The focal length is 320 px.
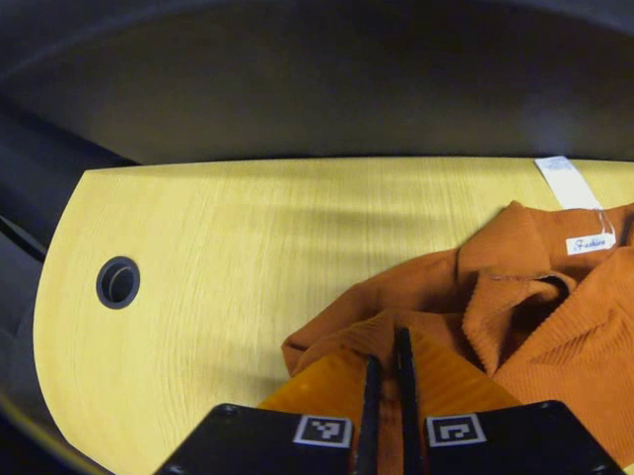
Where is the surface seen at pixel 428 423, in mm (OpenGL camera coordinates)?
(25, -58, -67)

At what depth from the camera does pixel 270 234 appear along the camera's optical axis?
0.257 m

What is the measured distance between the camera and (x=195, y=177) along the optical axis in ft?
0.958

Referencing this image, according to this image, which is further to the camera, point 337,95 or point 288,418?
point 337,95

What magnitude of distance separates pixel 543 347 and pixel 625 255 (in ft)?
0.366

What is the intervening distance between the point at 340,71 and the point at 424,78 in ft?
0.157

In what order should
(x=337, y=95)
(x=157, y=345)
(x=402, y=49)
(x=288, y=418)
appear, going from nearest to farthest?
(x=288, y=418), (x=402, y=49), (x=337, y=95), (x=157, y=345)

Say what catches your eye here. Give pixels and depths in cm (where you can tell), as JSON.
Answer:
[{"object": "orange ribbed knit sweater", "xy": [617, 323], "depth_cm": 13.7}, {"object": "white strip", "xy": [566, 181]}, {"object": "pale wooden table", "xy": [212, 236], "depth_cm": 26.5}]

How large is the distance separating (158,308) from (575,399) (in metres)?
0.322

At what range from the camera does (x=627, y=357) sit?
126 millimetres

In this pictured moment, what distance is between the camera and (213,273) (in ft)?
0.823

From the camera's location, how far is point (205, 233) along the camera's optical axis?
0.878 feet

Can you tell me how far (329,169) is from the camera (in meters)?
0.269

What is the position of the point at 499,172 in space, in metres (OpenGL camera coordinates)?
(0.162, 0.064, -0.242)

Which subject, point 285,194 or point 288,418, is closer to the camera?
point 288,418

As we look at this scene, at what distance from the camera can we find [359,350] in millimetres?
122

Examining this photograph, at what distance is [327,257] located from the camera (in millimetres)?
242

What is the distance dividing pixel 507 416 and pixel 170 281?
0.262m
